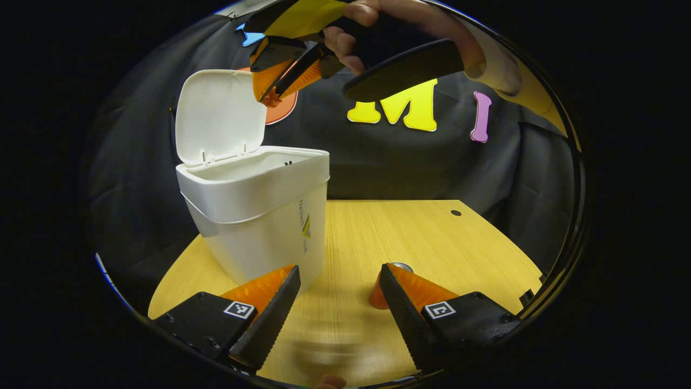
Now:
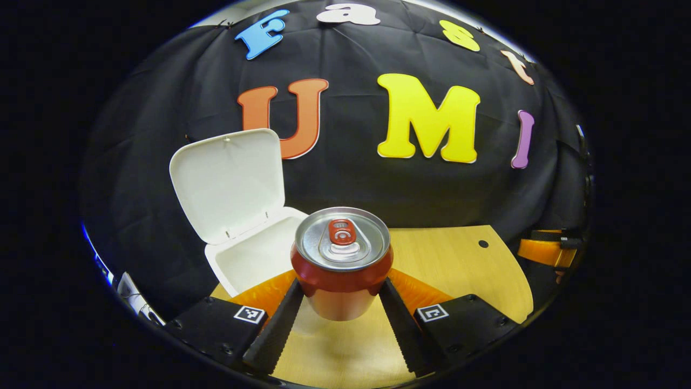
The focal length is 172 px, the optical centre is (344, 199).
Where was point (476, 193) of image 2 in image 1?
[442, 162]
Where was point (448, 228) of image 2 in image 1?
[418, 199]
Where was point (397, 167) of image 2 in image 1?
[365, 132]
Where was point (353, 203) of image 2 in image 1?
hidden
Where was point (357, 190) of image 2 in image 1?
hidden
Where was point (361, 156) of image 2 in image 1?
[332, 122]
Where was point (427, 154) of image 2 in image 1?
[392, 121]
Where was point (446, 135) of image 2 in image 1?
[407, 106]
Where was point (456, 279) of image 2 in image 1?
[437, 238]
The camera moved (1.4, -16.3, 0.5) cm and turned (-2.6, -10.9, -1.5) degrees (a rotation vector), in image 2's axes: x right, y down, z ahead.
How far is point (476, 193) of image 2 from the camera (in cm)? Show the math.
Match in image 1: (442, 162)
Lens distortion: too large to triangulate
Depth by eye ≈ 51.9 cm
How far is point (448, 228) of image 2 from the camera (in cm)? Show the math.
Match in image 1: (418, 199)
Lens distortion: too large to triangulate
Depth by eye ≈ 64.6 cm
